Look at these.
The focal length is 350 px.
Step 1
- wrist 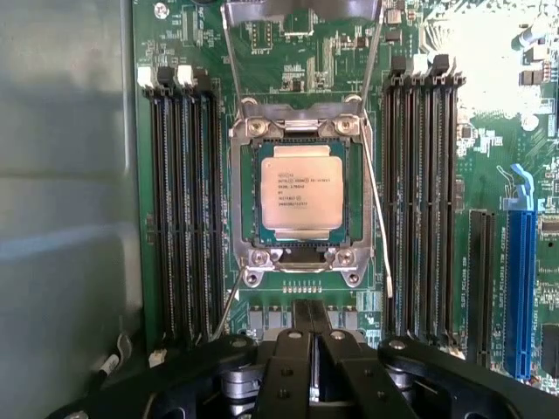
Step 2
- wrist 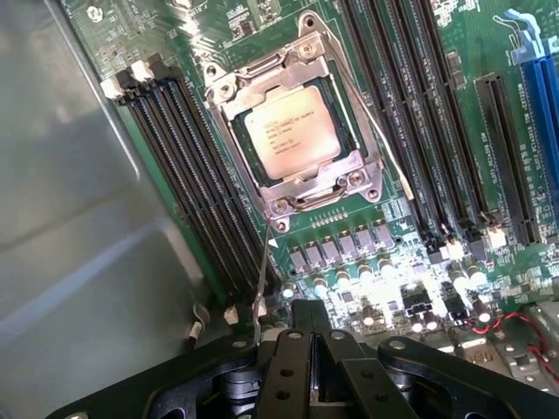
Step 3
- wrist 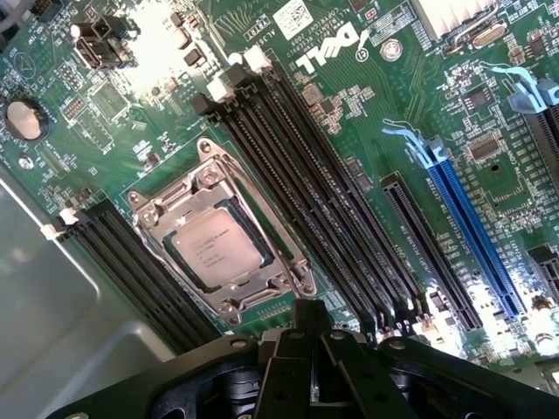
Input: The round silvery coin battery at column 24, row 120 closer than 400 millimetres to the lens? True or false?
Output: true
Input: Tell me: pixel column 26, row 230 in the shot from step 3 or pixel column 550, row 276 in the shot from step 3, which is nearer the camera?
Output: pixel column 550, row 276 in the shot from step 3
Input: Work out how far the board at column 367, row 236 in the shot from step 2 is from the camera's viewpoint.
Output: 191 millimetres
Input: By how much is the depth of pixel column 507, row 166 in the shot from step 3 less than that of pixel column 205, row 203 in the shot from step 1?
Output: 44 millimetres
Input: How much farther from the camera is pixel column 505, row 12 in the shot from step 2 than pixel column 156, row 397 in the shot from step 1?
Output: 64 millimetres
